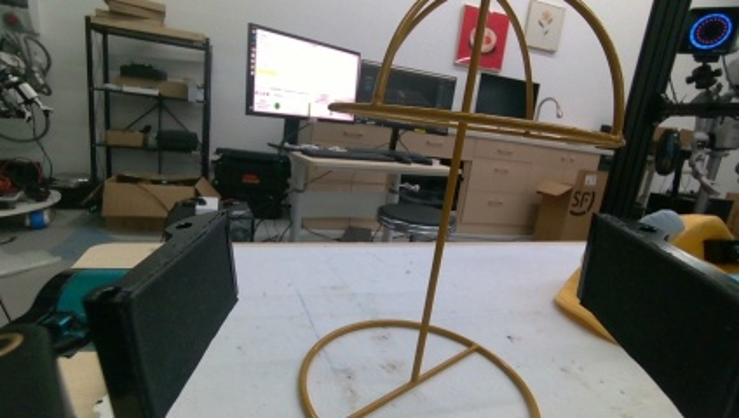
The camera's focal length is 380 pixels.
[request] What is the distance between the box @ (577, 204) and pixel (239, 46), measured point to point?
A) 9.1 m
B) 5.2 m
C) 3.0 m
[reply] C)
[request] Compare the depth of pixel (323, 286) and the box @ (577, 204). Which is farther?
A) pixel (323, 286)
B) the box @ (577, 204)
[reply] B)
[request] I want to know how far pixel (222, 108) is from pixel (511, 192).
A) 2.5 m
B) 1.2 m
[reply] A)
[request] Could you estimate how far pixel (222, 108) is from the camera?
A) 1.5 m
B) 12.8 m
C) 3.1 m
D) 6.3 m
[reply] C)
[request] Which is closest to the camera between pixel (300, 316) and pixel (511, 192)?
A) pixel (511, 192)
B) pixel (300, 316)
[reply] B)
